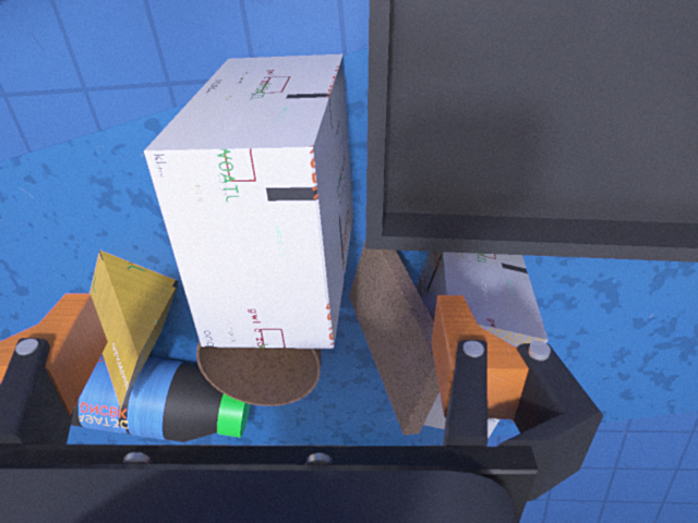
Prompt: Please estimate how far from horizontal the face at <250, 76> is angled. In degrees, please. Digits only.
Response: 90

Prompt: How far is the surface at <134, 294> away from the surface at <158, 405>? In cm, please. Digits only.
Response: 7

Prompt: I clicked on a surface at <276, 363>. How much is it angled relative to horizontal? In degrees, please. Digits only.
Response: 77

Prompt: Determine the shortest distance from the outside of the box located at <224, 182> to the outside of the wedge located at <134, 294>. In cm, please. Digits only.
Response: 7

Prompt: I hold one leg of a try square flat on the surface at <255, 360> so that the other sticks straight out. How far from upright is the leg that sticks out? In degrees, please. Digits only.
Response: 77

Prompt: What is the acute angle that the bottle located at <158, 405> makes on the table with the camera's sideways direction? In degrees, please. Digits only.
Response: 8

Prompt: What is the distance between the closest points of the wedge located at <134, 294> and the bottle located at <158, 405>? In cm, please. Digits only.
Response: 1

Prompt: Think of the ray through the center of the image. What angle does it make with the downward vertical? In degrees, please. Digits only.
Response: 36

